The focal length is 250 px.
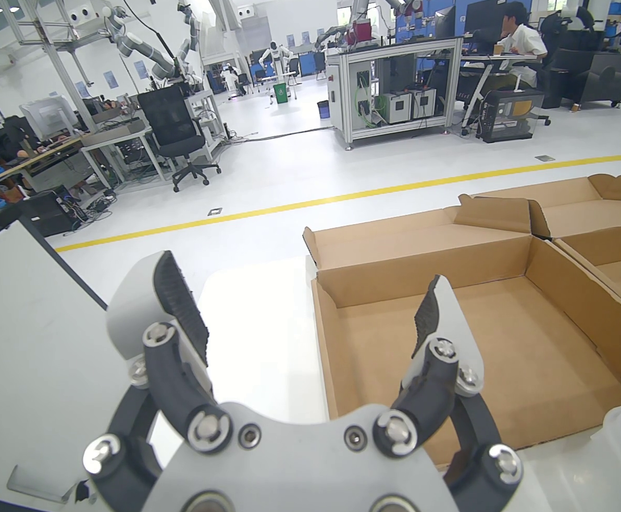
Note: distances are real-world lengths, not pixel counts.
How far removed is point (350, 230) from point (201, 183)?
2.804 m

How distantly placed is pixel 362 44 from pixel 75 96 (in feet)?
12.223

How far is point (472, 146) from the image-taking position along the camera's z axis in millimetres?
2515

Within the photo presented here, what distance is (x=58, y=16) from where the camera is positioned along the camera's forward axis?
2.859 meters

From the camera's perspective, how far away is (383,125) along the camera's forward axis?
9.651ft

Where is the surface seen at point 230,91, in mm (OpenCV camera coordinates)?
(-1977, -4071, 6062)

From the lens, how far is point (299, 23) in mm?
5241

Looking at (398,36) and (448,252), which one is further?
(398,36)

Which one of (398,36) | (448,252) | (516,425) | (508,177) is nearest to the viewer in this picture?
(516,425)

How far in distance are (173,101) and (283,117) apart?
228.5 cm

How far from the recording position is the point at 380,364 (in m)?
0.296

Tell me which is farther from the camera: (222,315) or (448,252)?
(222,315)

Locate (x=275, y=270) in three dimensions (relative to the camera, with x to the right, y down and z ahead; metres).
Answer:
(-0.066, 0.028, 0.472)

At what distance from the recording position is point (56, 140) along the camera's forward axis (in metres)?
2.889

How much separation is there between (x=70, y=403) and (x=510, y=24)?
12.832ft

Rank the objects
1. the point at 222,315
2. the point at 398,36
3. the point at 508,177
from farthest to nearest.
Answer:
the point at 398,36 > the point at 508,177 > the point at 222,315

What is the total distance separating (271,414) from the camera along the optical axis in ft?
0.901

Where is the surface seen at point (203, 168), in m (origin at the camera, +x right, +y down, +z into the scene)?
(-1.292, -1.066, 2.975)

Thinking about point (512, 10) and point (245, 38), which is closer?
point (512, 10)

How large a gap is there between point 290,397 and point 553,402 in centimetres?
27.8

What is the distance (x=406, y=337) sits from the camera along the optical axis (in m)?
0.320

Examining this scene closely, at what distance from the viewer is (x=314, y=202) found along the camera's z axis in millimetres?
2125

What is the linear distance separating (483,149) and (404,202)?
4.187 ft
